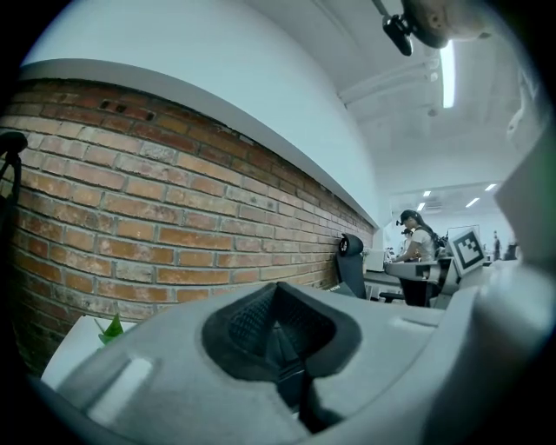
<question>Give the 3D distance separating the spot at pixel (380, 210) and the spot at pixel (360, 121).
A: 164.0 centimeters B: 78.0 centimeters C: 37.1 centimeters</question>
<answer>A: 164.0 centimeters</answer>
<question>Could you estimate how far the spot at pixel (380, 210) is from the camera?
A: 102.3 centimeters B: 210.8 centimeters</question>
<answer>B: 210.8 centimeters</answer>
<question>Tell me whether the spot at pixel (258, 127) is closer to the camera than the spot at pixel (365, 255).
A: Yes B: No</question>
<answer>A: Yes</answer>
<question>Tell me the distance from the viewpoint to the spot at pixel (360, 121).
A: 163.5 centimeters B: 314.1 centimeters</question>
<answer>A: 163.5 centimeters</answer>
